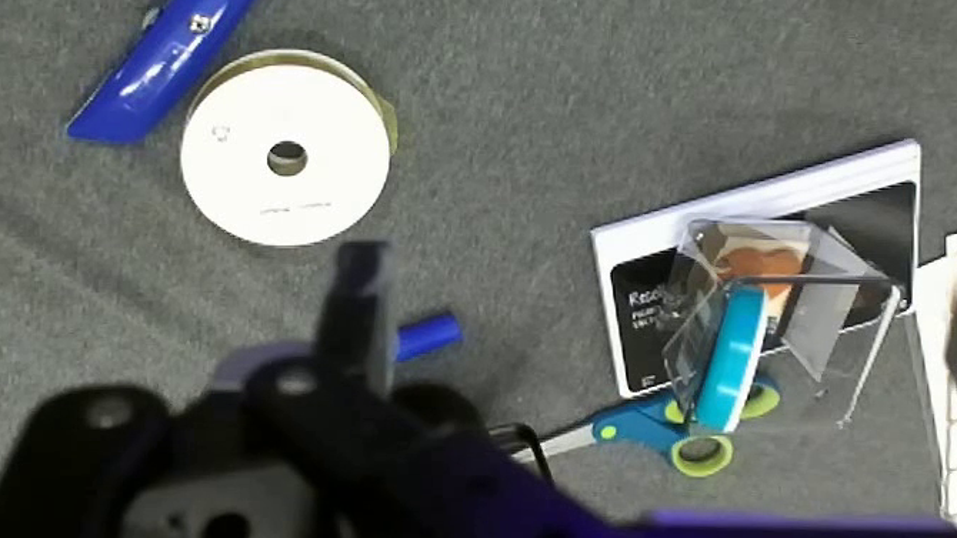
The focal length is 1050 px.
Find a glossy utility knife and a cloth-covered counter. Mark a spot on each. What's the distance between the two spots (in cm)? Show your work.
Glossy utility knife: pixel (187, 37), depth ≈ 48.6 cm
Cloth-covered counter: pixel (502, 10), depth ≈ 52.6 cm
Difference across the image ≈ 14.7 cm
Depth difference = 52.6 − 48.6 = 4.0 cm
Straight-line distance = √(difference across the image² + depth difference²) = √(14.7² + 4.0²) = 15.2 cm
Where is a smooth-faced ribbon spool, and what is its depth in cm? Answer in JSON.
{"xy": [274, 197], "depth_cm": 52.8}
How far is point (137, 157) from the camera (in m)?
0.53
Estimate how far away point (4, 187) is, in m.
0.52
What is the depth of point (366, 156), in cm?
52.6
